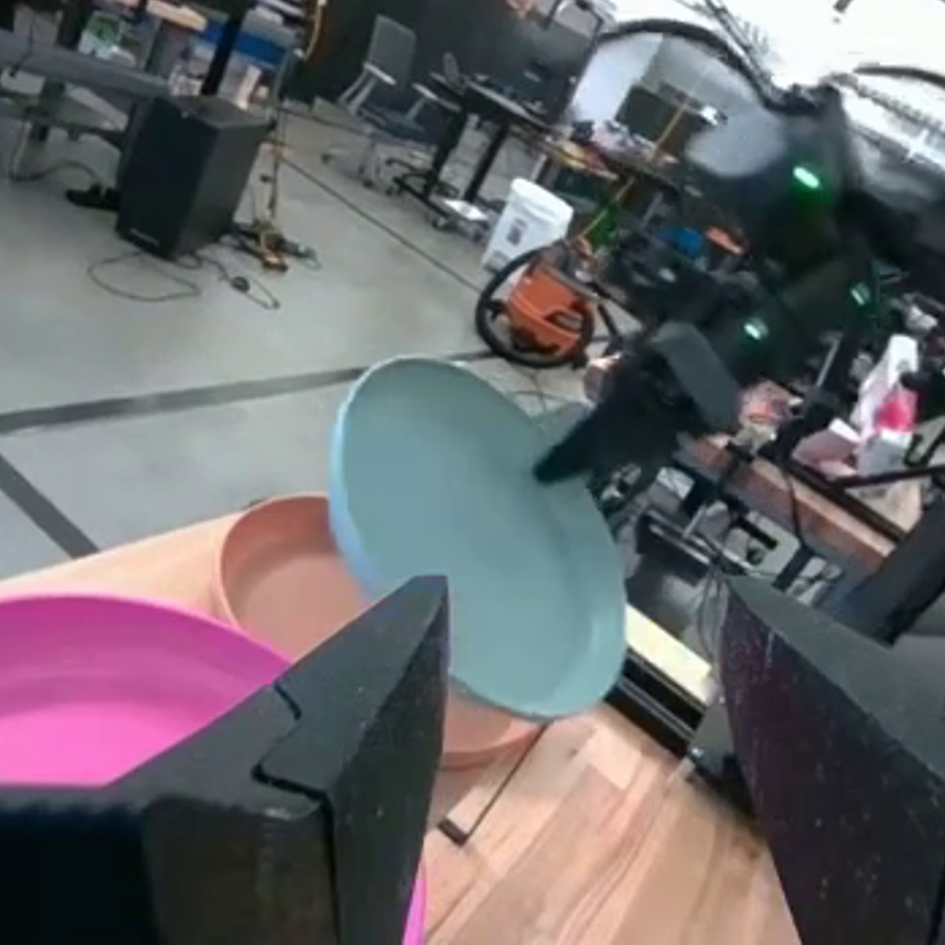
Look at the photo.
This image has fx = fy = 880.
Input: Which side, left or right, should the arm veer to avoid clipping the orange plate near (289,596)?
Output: Right
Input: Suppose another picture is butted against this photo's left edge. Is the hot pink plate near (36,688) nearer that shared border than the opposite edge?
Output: Yes
